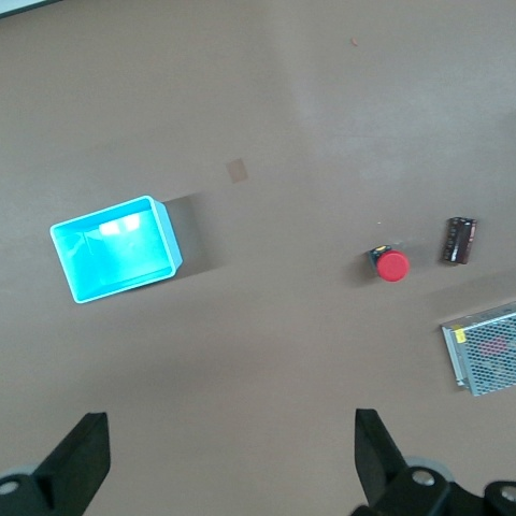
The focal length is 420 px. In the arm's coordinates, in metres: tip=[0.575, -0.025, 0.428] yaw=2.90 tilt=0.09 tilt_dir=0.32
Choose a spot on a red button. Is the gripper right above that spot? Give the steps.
Red button: pixel (391, 263)
Spot straight below the gripper: (277, 263)
Gap right in the picture ≈ 0.147 m
Gap up in the picture ≈ 0.006 m
Picture right, in the arm's axes = (cos(yaw), sin(yaw)) = (cos(2.90), sin(2.90)) = (-0.971, 0.239)
Picture up, in the arm's axes = (-sin(yaw), cos(yaw)) = (-0.239, -0.971)
Move = gap right × picture right + gap up × picture up = 0.147 × (-0.971, 0.239) + 0.006 × (-0.239, -0.971) = (-0.144, 0.029) m
Target = tip + move = (0.575, -0.025) + (-0.144, 0.029) = (0.431, 0.004) m
Distance to move = √((-0.144)² + 0.029²) = 0.147 m
Lined up (within 0.02 m)? 0.147 ≥ 0.02, so no
